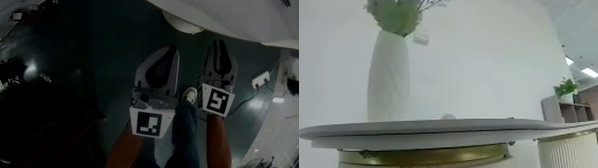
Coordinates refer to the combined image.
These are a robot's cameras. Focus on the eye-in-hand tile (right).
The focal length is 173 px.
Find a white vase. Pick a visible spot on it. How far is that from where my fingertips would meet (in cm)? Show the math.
Where the fingertips would meet: pixel (452, 164), depth ≈ 11.0 cm
White vase: pixel (390, 87), depth ≈ 26.4 cm
Forward = object depth - fingertip depth = 26.4 - 11.0 = 15.4 cm
Right of the fingertips ≈ -8.6 cm
Down from the fingertips ≈ -4.8 cm
Total distance = sqrt(forward^2 + right^2 + down^2) = sqrt(15.4^2 + (-8.6)^2 + (-4.8)^2) = 18.3 cm
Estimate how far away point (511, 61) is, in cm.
127.5
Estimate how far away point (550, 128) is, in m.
0.29
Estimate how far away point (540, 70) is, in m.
1.45
